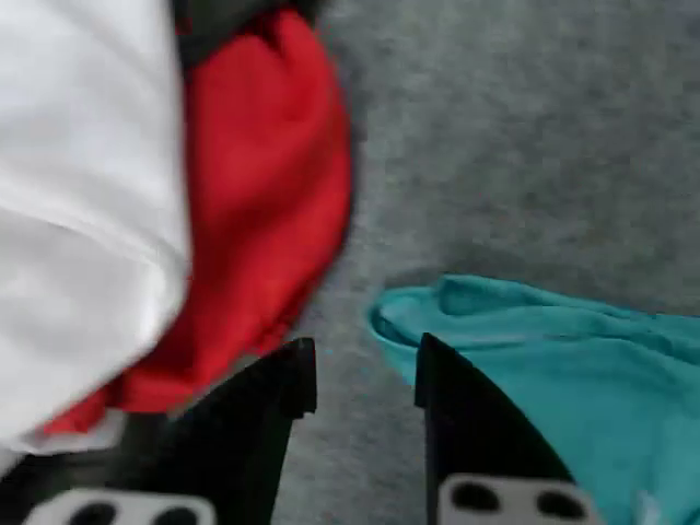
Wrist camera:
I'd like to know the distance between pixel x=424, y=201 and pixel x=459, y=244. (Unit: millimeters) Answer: 23 mm
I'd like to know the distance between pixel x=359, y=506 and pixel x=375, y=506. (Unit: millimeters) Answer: 8 mm
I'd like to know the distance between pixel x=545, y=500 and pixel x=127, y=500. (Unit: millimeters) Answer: 61 mm
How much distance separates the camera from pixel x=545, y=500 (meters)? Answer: 0.073 m
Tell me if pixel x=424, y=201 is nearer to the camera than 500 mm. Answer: Yep
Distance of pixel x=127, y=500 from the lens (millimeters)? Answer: 72 mm
